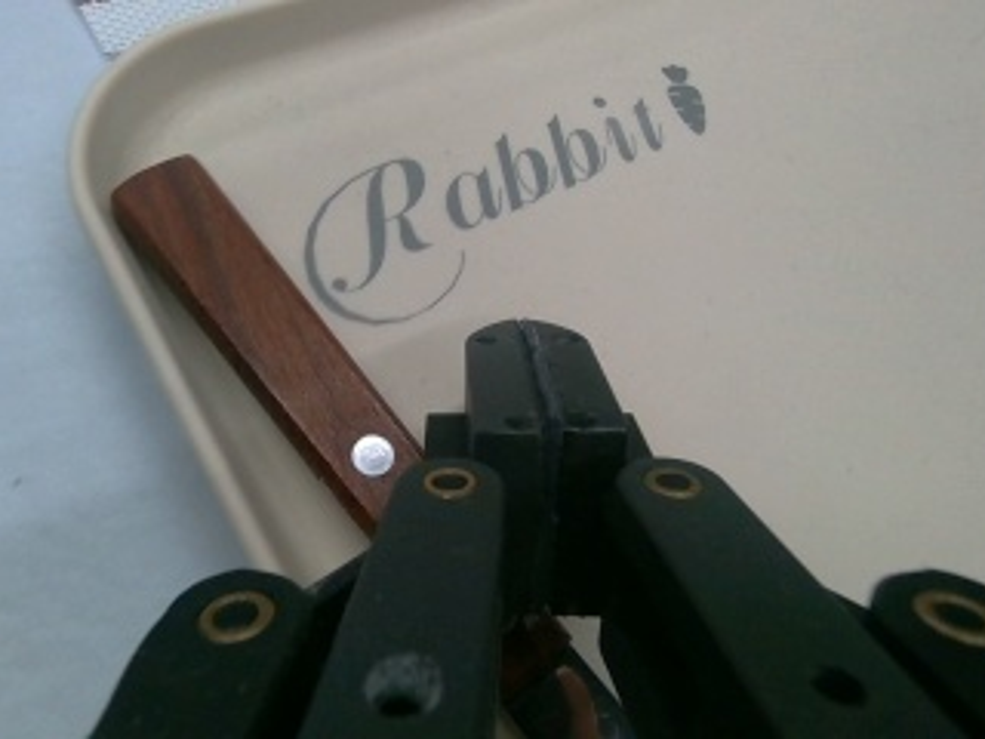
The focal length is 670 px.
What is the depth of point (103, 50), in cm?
13.5
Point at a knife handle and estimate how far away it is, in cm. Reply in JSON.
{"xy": [186, 229], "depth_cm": 10.5}
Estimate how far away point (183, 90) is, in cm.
12.5
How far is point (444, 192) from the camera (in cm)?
13.1
